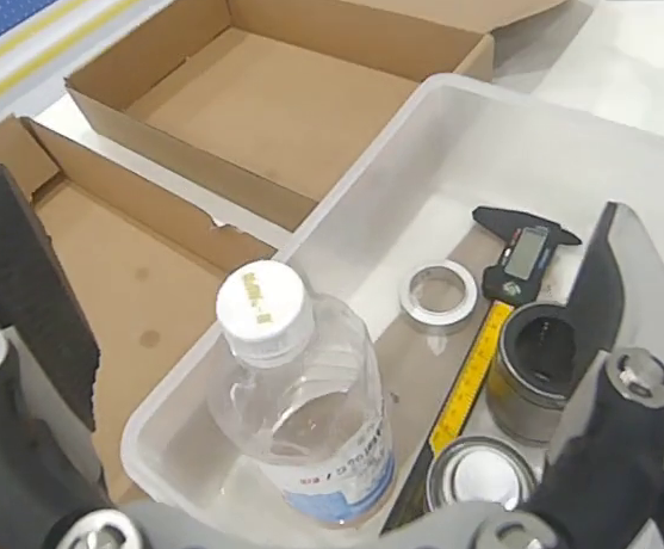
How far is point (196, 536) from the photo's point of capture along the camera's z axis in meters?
0.068

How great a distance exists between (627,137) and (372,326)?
191mm

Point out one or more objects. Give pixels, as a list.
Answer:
- clear bin (547,137)
- water bottle (305,401)

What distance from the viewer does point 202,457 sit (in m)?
0.317

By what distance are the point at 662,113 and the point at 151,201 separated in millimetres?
410

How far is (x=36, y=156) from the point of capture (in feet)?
1.566

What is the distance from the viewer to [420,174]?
40.7 centimetres

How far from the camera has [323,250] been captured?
0.336 meters

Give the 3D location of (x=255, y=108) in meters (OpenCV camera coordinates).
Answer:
(-0.072, -0.156, 0.526)

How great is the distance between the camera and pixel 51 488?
76 mm

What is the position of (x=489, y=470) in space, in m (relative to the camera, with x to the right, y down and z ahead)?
(0.078, 0.096, 0.305)

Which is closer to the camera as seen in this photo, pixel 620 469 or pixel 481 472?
pixel 620 469

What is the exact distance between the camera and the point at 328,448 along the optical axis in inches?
8.77

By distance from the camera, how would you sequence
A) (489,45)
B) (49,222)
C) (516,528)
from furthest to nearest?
1. (49,222)
2. (489,45)
3. (516,528)

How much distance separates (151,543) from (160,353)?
0.340 metres

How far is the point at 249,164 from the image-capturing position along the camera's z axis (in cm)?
48.3

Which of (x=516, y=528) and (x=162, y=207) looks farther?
(x=162, y=207)

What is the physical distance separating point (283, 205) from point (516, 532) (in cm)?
34.6
